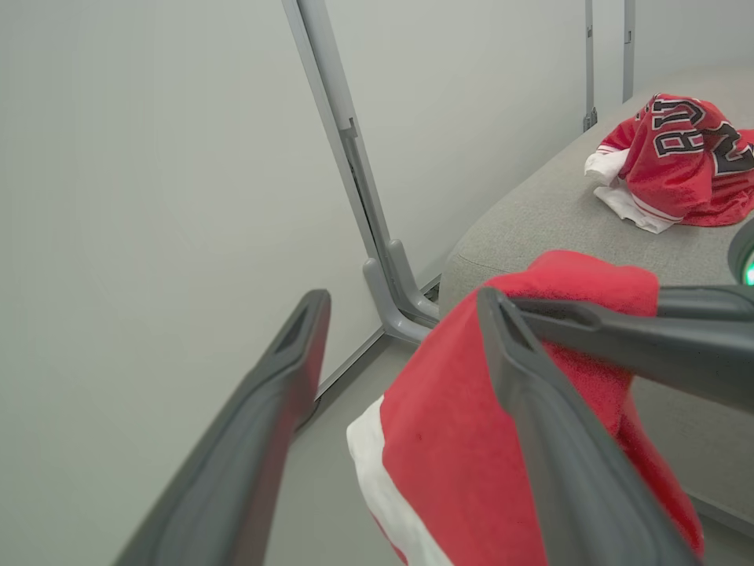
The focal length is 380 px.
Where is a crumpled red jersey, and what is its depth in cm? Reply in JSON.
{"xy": [686, 160], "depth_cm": 37.0}
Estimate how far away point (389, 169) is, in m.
0.774
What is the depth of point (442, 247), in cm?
95.6
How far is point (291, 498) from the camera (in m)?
0.631
